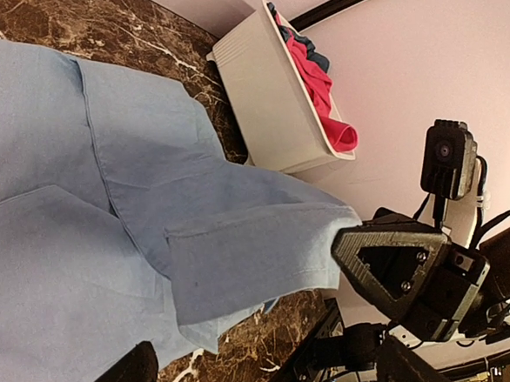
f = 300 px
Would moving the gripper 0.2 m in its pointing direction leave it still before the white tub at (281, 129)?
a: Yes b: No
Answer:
a
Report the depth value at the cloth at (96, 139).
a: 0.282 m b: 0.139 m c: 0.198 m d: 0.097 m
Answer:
a
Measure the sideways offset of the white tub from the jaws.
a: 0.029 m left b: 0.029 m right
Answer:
b
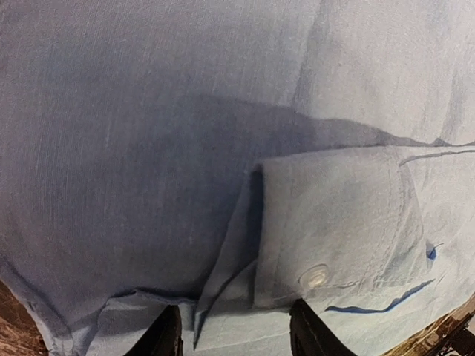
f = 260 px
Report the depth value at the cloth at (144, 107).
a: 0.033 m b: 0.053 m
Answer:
b
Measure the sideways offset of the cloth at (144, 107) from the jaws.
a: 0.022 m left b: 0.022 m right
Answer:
a
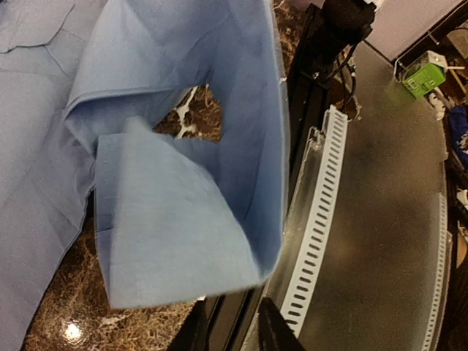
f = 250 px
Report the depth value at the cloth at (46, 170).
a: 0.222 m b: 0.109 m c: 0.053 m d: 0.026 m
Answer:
a
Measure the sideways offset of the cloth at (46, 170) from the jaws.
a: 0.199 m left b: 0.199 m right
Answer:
a
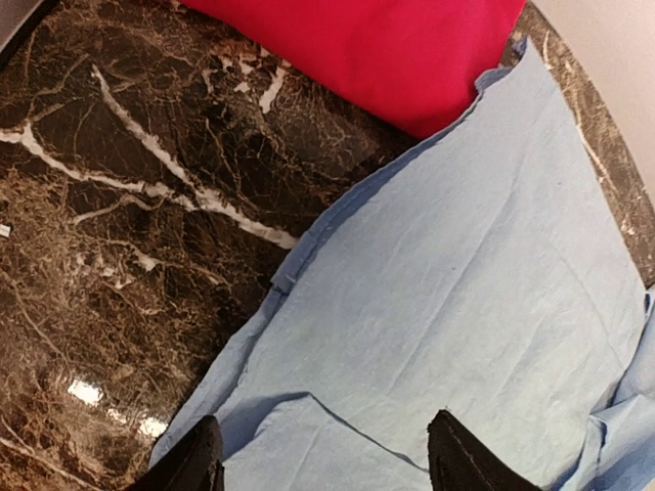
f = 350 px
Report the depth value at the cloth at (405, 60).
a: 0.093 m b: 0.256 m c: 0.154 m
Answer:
c
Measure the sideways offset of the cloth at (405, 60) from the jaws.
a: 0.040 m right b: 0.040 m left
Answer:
a
